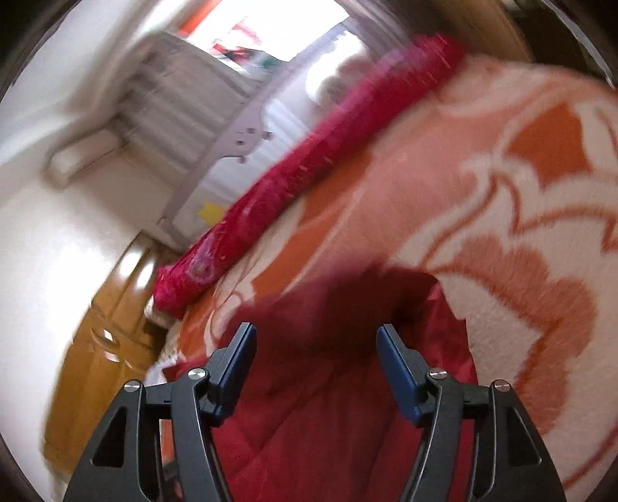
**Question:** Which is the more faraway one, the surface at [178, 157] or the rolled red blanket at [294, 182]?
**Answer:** the surface at [178, 157]

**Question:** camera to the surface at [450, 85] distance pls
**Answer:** about 0.455 metres

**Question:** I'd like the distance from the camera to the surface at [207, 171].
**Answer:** about 1.275 metres

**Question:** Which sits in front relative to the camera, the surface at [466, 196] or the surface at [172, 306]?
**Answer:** the surface at [466, 196]

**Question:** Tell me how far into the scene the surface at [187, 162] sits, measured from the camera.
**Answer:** about 1.824 metres

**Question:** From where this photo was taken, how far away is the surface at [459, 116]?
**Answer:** about 0.365 metres

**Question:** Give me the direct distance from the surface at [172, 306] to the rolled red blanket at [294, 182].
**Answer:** about 0.886 metres

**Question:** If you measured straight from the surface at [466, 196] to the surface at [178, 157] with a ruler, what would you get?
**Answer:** about 2.276 metres

